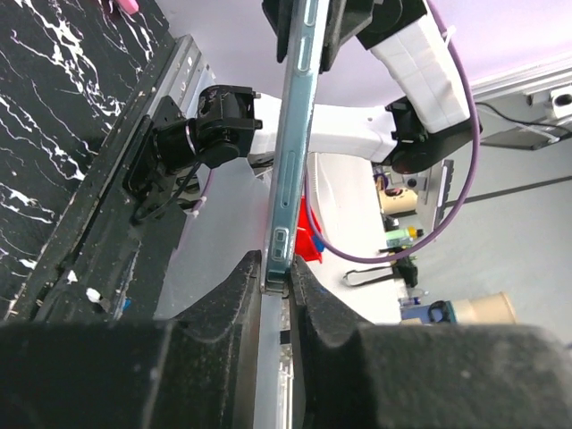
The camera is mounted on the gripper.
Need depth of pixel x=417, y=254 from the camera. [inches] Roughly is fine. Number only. 106
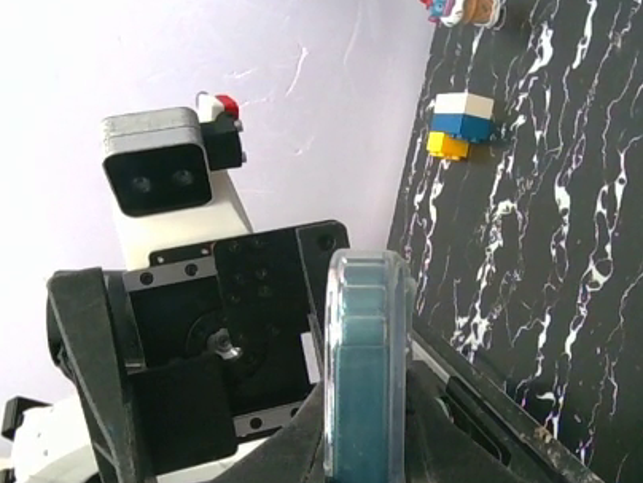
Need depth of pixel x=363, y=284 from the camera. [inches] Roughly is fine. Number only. 3
